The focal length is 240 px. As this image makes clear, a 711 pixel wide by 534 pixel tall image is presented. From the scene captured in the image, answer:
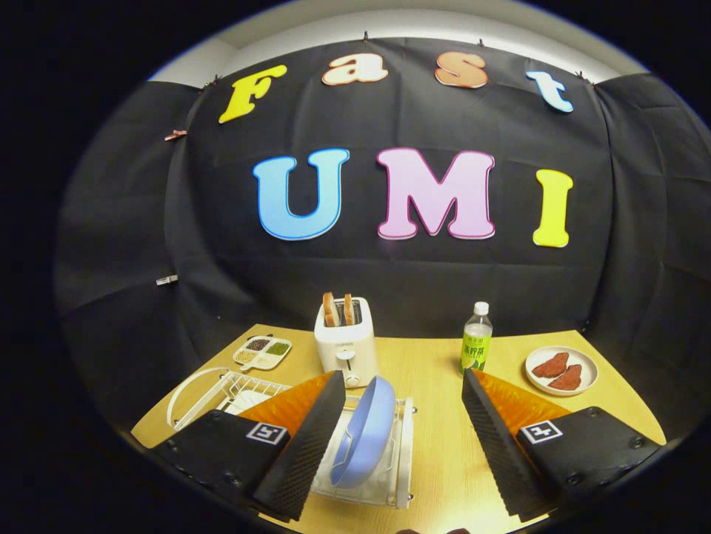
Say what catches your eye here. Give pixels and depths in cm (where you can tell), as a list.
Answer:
- blue plate (365, 441)
- table (439, 445): 27.9 cm
- dish rack (395, 475)
- bottle (476, 337): 40.6 cm
- white basket (213, 397)

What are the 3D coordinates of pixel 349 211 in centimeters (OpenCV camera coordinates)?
(-2.1, -16.9, 63.0)

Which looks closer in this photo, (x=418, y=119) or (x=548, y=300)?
(x=418, y=119)

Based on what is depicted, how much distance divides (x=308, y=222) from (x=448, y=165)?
418mm

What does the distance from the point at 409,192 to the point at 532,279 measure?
49.4 centimetres

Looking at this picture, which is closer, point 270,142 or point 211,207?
point 270,142

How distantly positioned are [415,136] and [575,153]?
1.908 ft

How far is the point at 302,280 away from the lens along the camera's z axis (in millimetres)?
707

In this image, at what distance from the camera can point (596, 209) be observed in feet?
1.698

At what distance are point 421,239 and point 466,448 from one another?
1.859 feet

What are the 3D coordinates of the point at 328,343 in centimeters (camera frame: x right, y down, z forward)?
(-5.4, 15.5, 42.0)

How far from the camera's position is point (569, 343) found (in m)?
0.468

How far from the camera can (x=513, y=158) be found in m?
0.528

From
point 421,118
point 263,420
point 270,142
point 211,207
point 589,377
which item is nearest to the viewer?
point 263,420

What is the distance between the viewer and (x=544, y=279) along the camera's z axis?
61.2 cm

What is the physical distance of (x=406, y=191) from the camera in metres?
0.592

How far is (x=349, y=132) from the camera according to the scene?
0.571m

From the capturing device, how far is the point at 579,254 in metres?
0.574
